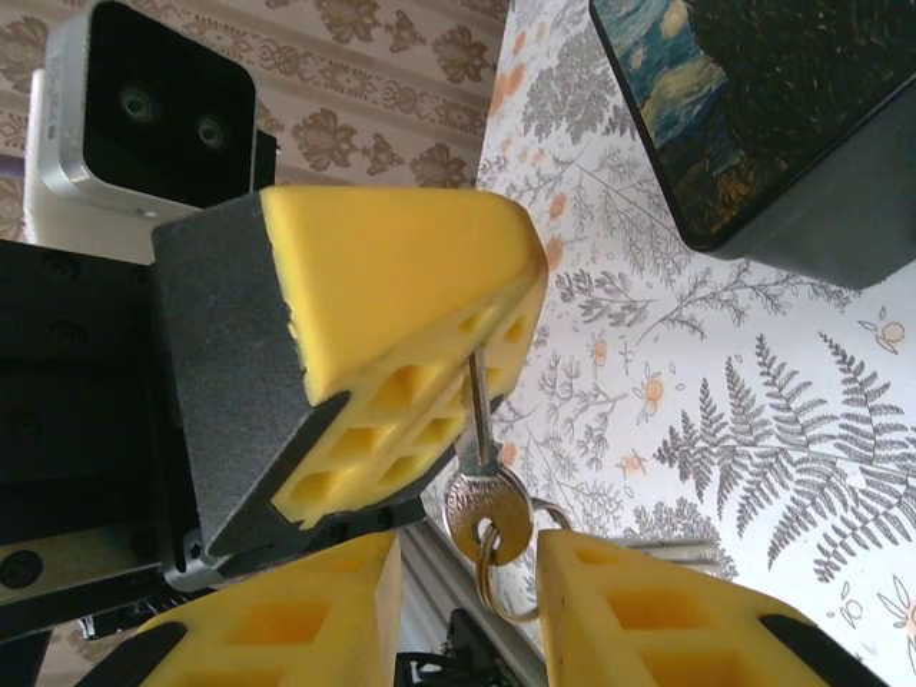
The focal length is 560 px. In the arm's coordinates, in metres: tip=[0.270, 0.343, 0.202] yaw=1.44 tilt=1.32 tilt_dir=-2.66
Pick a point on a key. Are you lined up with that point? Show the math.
Key: pixel (481, 493)
Spot straight below the gripper: (474, 556)
Offset right in the image: about 0.007 m
Offset up in the image: about 0.010 m
Image right, in the arm's axes = (cos(yaw), sin(yaw)) = (cos(1.44), sin(1.44)) = (0.130, 0.991)
Image up, in the arm's axes = (-sin(yaw), cos(yaw)) = (-0.991, 0.130)
Move = offset right * image right + offset up * image up = 0.007 * (0.130, 0.991) + 0.010 * (-0.991, 0.130) = (-0.009, 0.008) m
New position = tip + move = (0.270, 0.343) + (-0.009, 0.008) = (0.261, 0.351) m
Distance to move = sqrt((-0.009)^2 + 0.008^2) = 0.012 m
Lined up (within 0.02 m)? 0.012 < 0.02, so yes
